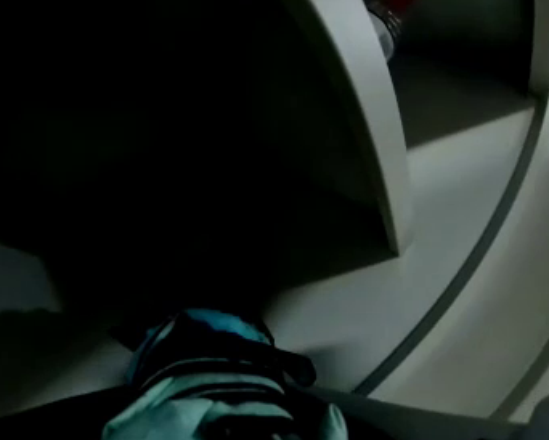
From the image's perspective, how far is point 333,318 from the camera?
188 mm

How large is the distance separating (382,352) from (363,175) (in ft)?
0.413

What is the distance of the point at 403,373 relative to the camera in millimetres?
157

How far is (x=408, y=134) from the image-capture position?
0.755ft

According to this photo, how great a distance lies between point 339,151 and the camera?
0.571 ft

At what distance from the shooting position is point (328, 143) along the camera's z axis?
0.580 ft

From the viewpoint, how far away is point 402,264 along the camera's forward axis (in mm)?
188

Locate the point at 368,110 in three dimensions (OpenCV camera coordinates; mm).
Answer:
(36, -41, 93)

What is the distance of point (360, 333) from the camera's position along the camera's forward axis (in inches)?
6.91

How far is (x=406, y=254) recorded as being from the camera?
0.190 m

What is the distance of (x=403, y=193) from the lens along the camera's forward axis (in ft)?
0.474

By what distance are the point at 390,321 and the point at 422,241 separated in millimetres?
66

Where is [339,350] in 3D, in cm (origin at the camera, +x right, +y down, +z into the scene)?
(5.4, 9.7, 17.4)

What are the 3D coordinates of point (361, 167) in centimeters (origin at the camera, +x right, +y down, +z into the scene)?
(5.8, -3.5, 16.8)

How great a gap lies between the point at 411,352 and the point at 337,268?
86mm
